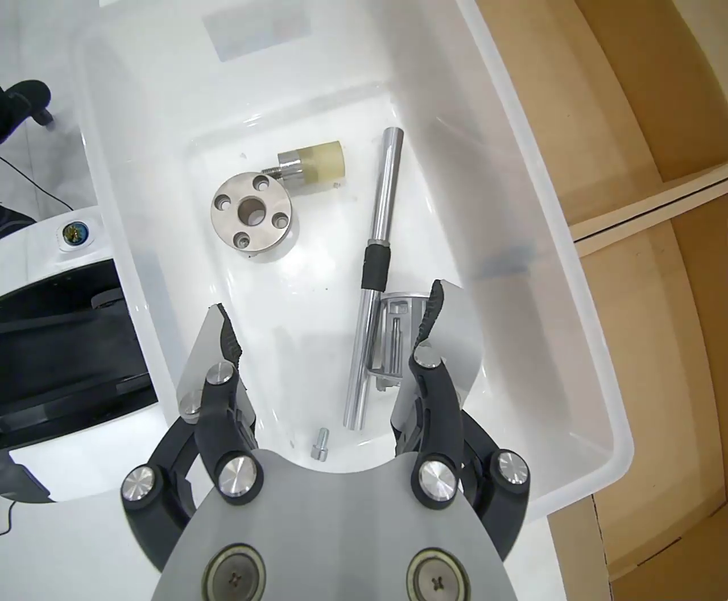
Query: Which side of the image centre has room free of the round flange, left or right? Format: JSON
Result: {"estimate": "right"}
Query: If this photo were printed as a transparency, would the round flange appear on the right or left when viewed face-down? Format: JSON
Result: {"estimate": "right"}
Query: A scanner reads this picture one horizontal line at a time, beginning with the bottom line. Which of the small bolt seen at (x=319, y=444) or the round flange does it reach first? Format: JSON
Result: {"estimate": "the small bolt"}
